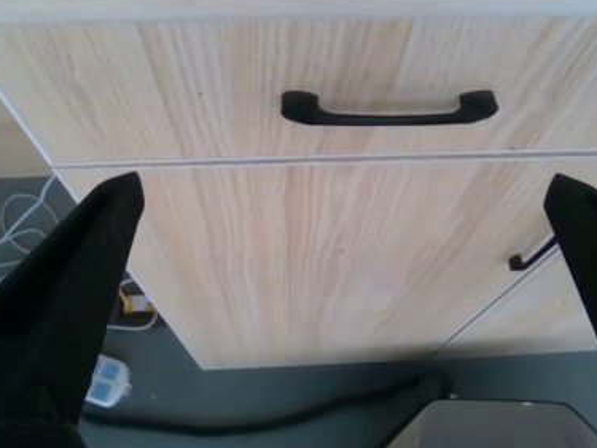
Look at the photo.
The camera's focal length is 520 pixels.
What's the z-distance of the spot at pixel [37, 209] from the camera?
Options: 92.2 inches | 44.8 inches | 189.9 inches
44.8 inches
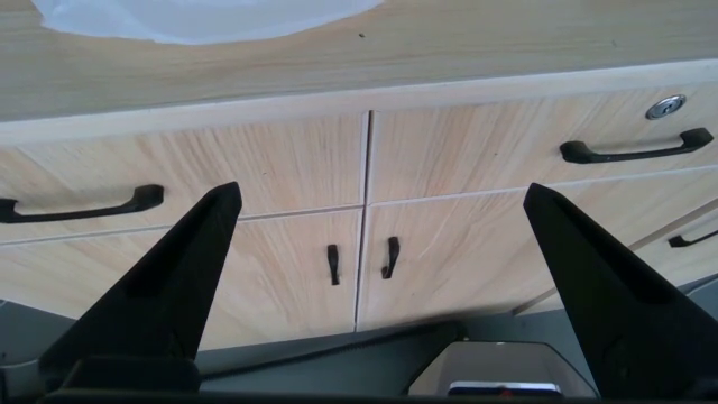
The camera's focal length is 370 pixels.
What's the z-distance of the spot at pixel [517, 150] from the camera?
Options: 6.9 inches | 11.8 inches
11.8 inches
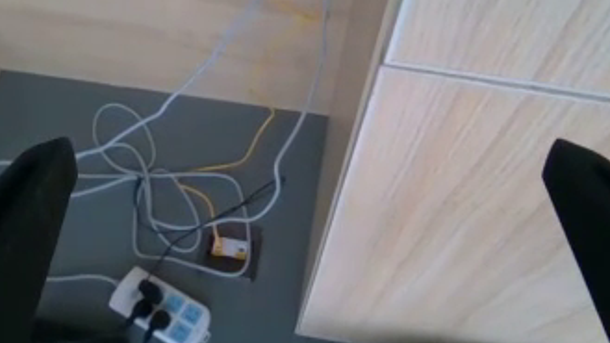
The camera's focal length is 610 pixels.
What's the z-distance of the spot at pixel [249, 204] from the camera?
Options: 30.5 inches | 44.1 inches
44.1 inches
